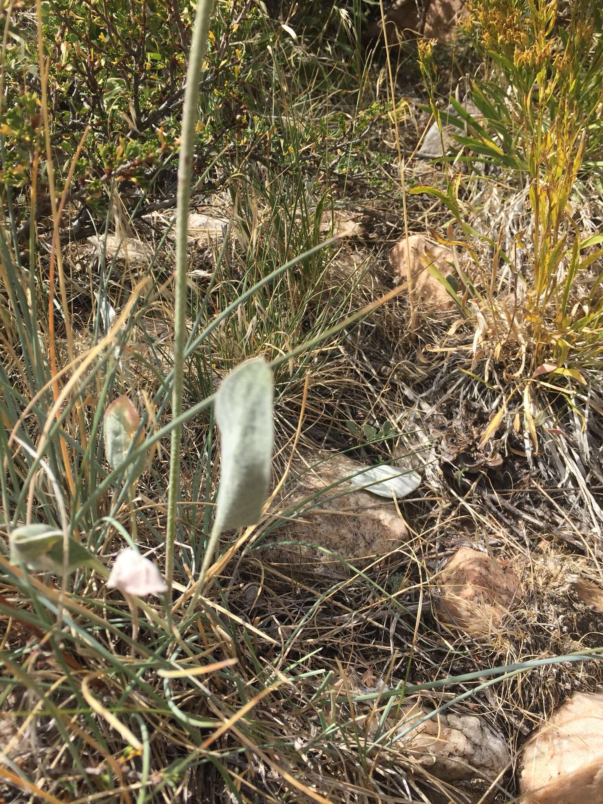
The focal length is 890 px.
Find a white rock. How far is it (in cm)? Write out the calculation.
Location: (457, 746)
Endpoints: (404, 727), (510, 763)
Size in pixels = √((510 - 404)² + (763 - 727)²) = 112 px
Real size ≈ 6.0 cm
Distance from the camera = focal length × real size / size in pixels = 890 × 6.0 / 112 = 47.7 cm
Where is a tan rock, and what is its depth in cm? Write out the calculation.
Location: (337, 517)
Endpoints: (284, 501), (406, 538)
Size in pixels = √((406 - 284)² + (538 - 501)²) = 127 px
Real size ≈ 8.1 cm
Distance from the camera = focal length × real size / size in pixels = 890 × 8.1 / 127 = 56.8 cm
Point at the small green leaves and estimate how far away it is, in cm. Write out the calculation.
Location: (244, 443)
Endpoints: (238, 527), (253, 359)
Size in pixels = √((253 - 238)² + (527 - 359)²) = 169 px
Real size ≈ 5.1 cm
Distance from the camera = focal length × real size / size in pixels = 890 × 5.1 / 169 = 26.9 cm
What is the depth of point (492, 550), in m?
0.594
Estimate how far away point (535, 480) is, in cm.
63.3
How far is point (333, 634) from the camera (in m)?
0.507
